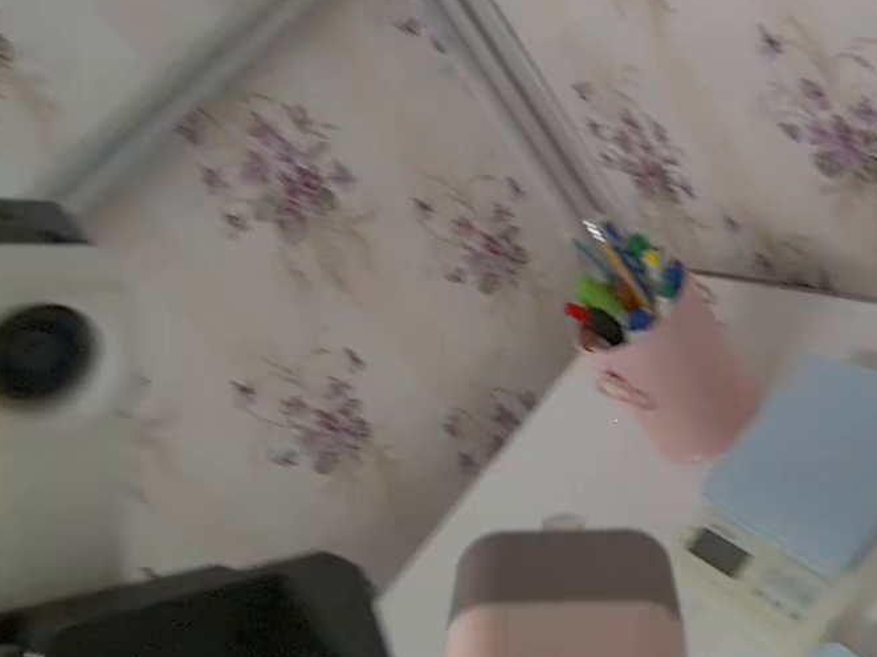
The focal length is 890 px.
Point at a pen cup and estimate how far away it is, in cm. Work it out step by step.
Position in the image: (674, 374)
Endpoints: (633, 419), (733, 349)
Size in pixels = √((733 − 633)² + (419 − 349)²) = 122 px
True size ≈ 8.4 cm
Depth = focal length × true size ÷ size in pixels = 890 × 8.4 ÷ 122 = 61.3 cm
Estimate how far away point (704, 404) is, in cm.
62.9
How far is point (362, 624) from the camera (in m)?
0.20
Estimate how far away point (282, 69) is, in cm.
73.6
